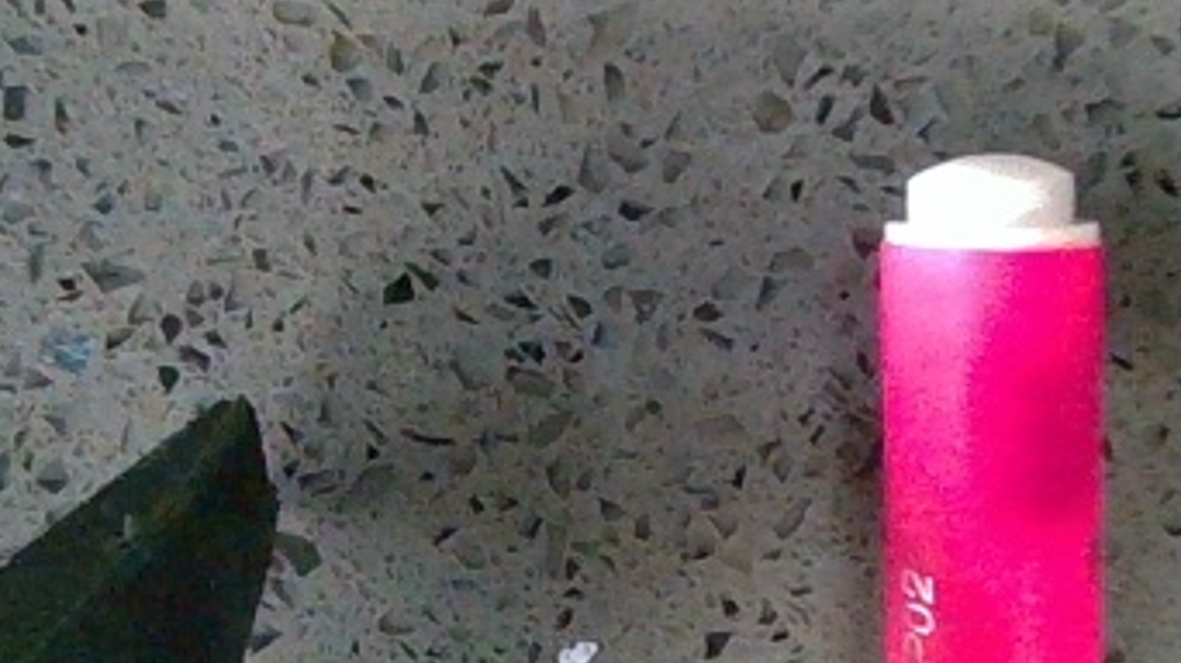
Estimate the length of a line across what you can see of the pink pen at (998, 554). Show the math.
Real size: about 1.4 cm
Opposite edges: (885, 554), (1099, 554)
Size in pixels = 1099 - 885 = 214 px
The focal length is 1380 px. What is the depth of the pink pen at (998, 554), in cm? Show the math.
Distance = focal length * real size / size in pixels = 1380 * 1.4 / 214 = 9.0 cm
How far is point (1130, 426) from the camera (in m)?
0.10
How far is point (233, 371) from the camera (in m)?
0.10
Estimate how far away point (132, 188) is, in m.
0.11
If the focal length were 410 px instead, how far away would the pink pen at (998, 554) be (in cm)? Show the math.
Distance = focal length * real size / size in pixels = 410 * 1.4 / 214 = 2.7 cm
